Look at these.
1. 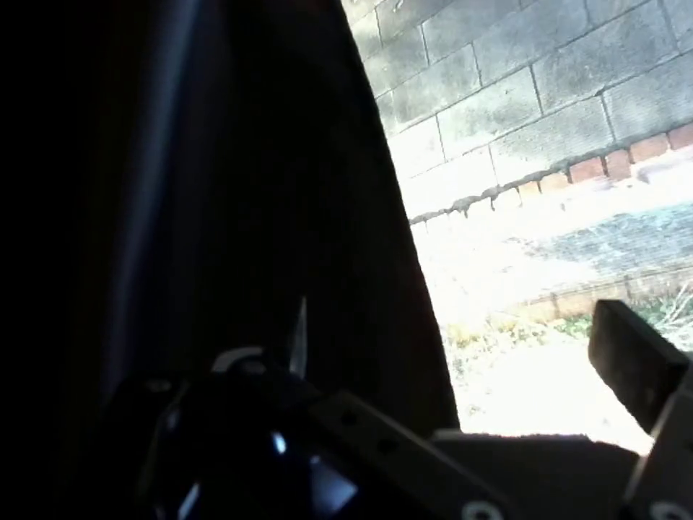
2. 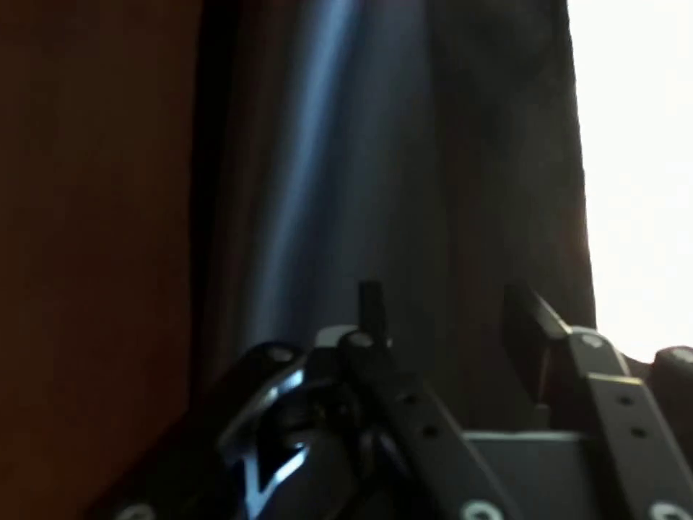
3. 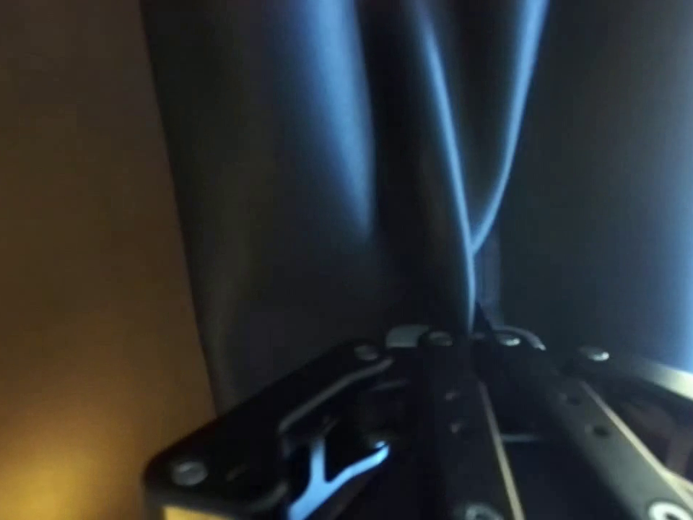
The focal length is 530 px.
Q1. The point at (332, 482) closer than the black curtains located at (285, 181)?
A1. Yes.

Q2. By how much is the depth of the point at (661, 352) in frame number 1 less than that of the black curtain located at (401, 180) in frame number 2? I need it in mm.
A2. 96 mm.

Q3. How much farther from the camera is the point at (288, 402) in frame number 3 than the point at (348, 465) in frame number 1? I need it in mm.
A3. 20 mm.

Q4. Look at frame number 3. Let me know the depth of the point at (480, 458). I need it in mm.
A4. Approx. 79 mm.

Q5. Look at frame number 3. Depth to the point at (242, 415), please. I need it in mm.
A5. Approx. 98 mm.

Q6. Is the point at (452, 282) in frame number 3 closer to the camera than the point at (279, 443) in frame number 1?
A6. No.

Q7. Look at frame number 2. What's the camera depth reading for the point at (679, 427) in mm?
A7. Approx. 116 mm.

